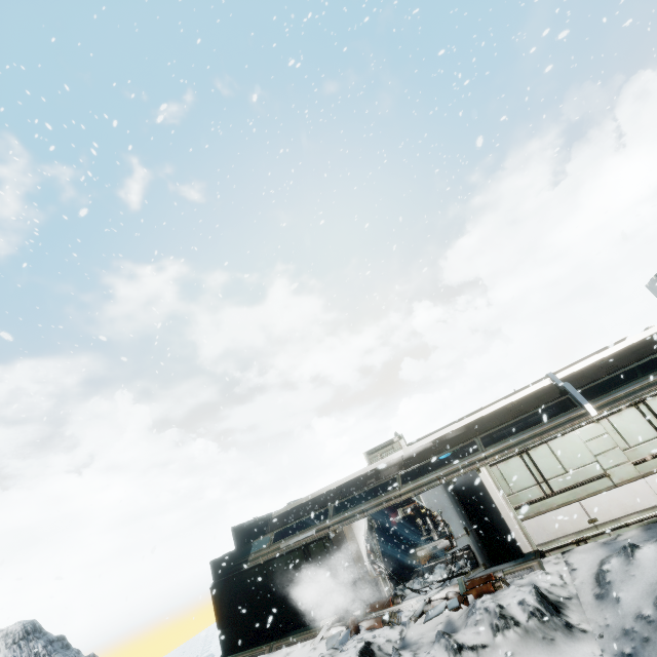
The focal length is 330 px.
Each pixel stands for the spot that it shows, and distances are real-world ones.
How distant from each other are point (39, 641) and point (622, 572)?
21.5 meters

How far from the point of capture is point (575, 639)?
6988mm

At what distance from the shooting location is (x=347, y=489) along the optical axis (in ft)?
53.1

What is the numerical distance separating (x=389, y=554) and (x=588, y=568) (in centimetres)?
1295

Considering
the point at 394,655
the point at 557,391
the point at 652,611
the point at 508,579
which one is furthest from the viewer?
the point at 557,391

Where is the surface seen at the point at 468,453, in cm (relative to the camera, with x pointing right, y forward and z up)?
(769, 1803, -685)

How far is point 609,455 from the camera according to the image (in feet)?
32.6

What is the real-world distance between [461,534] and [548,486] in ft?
10.6

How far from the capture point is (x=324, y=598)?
1308 cm

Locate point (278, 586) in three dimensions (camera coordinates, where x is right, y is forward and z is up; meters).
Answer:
(-2.15, 14.16, -11.13)

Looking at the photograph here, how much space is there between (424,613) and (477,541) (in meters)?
2.79

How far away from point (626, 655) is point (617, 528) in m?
4.30

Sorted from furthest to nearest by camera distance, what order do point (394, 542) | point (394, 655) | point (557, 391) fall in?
point (394, 542) → point (557, 391) → point (394, 655)

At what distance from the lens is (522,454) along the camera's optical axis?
11.0 metres

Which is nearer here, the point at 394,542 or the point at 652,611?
the point at 652,611

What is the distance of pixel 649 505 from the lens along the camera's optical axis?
30.5 feet

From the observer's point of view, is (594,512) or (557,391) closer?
(594,512)

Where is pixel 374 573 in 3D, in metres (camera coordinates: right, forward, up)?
(1.68, 12.08, -9.00)

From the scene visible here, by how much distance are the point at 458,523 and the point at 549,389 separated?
21.1 ft

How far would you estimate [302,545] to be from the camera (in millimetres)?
14062

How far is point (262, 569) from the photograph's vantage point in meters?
14.7

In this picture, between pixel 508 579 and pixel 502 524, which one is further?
pixel 502 524

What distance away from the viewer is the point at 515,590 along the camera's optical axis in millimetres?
8492
